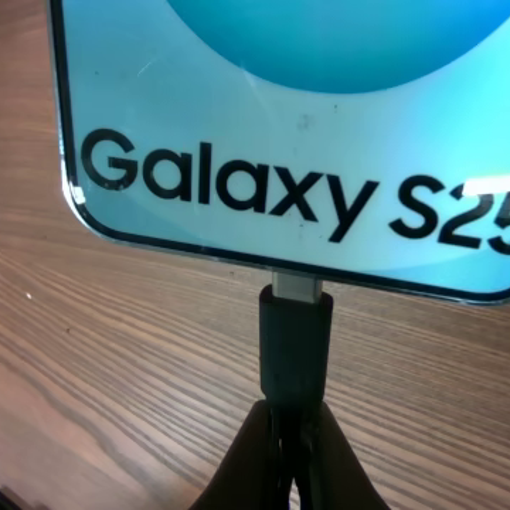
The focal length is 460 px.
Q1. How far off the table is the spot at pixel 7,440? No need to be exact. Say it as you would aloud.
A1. zero centimetres

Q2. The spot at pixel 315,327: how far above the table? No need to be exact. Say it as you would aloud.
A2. twenty centimetres

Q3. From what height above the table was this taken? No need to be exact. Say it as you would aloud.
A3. twenty-seven centimetres

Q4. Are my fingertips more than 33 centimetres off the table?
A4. no

